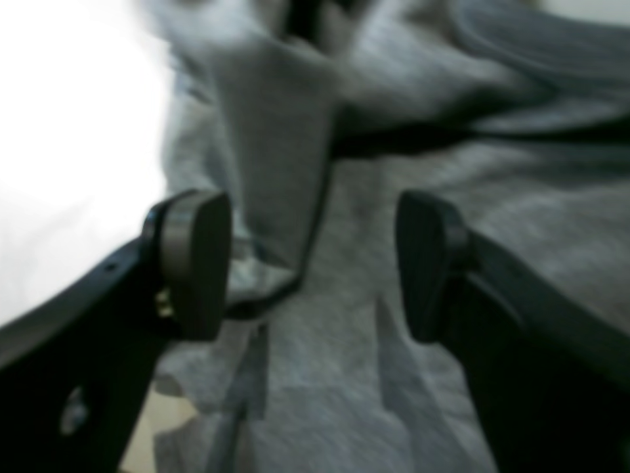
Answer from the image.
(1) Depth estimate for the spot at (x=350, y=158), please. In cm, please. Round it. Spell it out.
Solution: Nineteen centimetres
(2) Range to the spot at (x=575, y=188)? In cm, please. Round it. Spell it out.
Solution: Fifteen centimetres
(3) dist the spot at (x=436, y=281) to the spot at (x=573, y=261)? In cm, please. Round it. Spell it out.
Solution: Ten centimetres
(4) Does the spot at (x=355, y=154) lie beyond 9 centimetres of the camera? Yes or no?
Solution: Yes
